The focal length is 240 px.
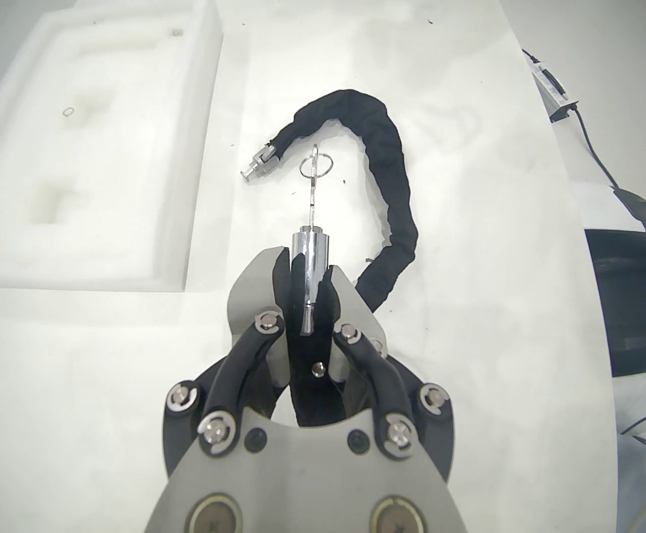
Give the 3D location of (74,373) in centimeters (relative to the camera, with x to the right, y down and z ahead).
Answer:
(-18.3, 8.0, 17.6)

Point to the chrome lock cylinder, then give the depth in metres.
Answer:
(309, 263), 0.112 metres

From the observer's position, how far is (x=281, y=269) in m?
0.108

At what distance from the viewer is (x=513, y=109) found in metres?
0.240

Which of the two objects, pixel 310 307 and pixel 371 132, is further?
pixel 371 132

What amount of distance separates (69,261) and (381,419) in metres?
0.216

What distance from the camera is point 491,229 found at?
0.209 m

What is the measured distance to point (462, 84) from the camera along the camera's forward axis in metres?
0.246

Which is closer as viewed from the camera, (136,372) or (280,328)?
(280,328)

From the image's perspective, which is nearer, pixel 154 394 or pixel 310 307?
pixel 310 307

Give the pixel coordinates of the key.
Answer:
[312,193]

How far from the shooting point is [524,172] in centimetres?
22.2

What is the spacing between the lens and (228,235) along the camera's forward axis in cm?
20.5

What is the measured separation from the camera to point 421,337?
187mm

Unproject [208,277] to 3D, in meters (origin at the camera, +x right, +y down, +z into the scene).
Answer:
(-0.082, 0.005, 0.196)

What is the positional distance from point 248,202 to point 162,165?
6.9cm

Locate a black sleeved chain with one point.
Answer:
(388,165)

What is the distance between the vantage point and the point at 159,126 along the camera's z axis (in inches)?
7.39

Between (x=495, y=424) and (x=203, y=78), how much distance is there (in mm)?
387

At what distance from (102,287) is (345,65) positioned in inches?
12.25
